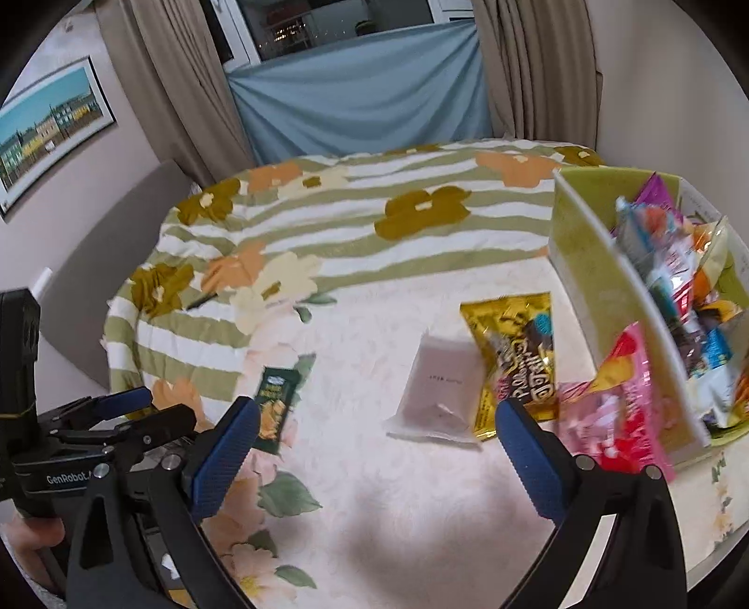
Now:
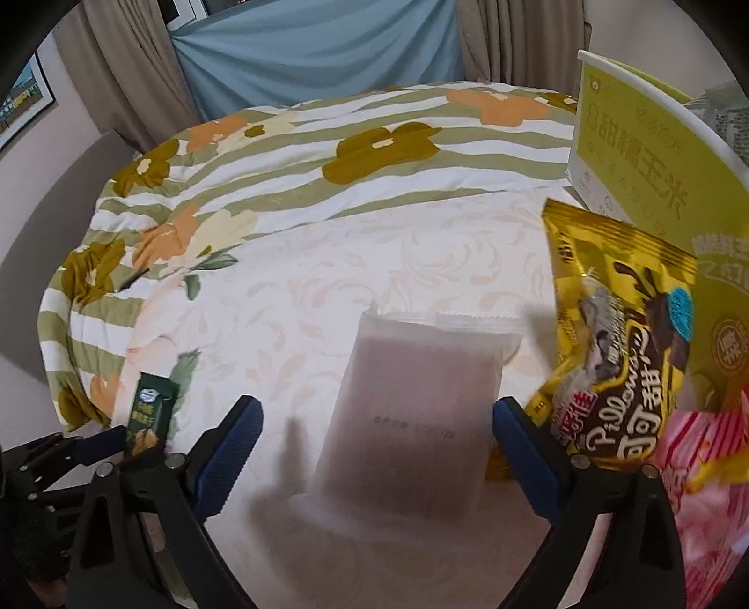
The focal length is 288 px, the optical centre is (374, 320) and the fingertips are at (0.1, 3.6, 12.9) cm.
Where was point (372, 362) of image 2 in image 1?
[426, 359]
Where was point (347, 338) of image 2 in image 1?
[411, 348]
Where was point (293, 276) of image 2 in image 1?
[377, 313]
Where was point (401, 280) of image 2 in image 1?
[441, 318]
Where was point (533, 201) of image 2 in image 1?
[522, 270]
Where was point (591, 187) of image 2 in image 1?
[558, 259]
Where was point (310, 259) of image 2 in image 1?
[387, 304]
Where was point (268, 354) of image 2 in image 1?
[366, 355]
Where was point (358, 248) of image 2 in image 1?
[415, 300]
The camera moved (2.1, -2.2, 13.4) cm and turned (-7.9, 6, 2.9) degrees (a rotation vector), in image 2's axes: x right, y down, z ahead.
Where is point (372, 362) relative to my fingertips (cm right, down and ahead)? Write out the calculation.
Match in image 1: (426, 359)
Lens distortion: small
Corrected for the turn = (426, 359) rotated by (7.9, -6, -2.9) degrees = (396, 317)
Disparity in y = 317 − 362 = -45 px
Pixels from centre = 317 − 320 = -3 px
Depth = (focal length × move down − pixels from centre × move ahead) ÷ disparity = (288 × (-2.2) − (-3) × 13.4) ÷ (-45) = (-633.6 − (-40.2)) ÷ (-45) = -593.4 ÷ (-45) = 13.2 cm
Right of the camera = (x − centre x) × depth ÷ focal length = (372 − 374) × 13.2 ÷ 288 = -0.1 cm
Down from the camera = (y − centre y) × depth ÷ focal length = (362 − 320) × 13.2 ÷ 288 = 1.9 cm
From the fingertips = (right, down, depth) − fingertips = (-0.1, 1.9, 13.2) − (0.1, 3.6, 12.9) = (-0.2, -1.7, 0.3) cm
Between the fingers? maybe
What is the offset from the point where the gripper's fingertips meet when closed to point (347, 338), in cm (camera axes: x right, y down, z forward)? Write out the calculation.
Match in image 1: (411, 348)
Lens distortion: small
Corrected for the turn = (411, 348) rotated by (7.9, -6, -2.9) degrees = (381, 307)
Disparity in x = 381 − 347 = 34 px
Pixels from centre = 381 − 374 = 7 px
Depth = (focal length × move right − pixels from centre × move ahead) ÷ disparity = (288 × 2.1 − 7 × 13.4) ÷ 34 = (604.8 − 93.8) ÷ 34 = 511 ÷ 34 = 15.0 cm
Right of the camera = (x − centre x) × depth ÷ focal length = (347 − 374) × 15.0 ÷ 288 = -1.4 cm
Down from the camera = (y − centre y) × depth ÷ focal length = (338 − 320) × 15.0 ÷ 288 = 0.9 cm
From the fingertips = (right, down, depth) − fingertips = (-1.4, 0.9, 15.0) − (0.1, 3.6, 12.9) = (-1.5, -2.7, 2.1) cm
Between the fingers? no
